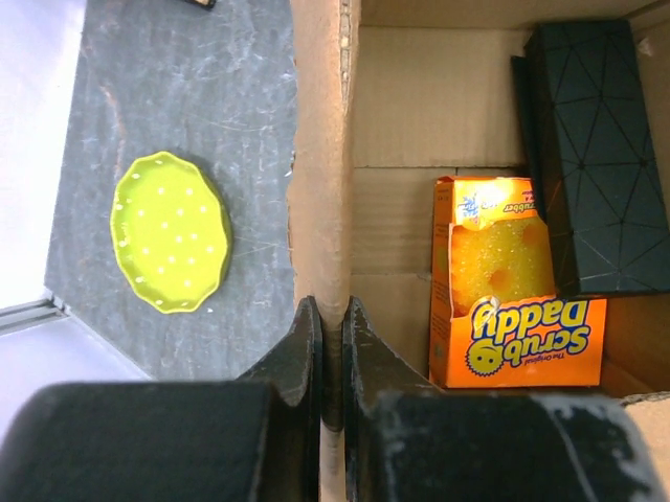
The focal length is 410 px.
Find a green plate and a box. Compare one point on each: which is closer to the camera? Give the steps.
Green plate: at (169, 220), depth ≈ 50.9 cm
Box: at (498, 339), depth ≈ 26.1 cm
Comparison: 26.1 < 50.9
Closer to the camera: box
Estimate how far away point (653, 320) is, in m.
0.231
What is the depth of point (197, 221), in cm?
48.9
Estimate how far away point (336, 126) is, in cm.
10.7
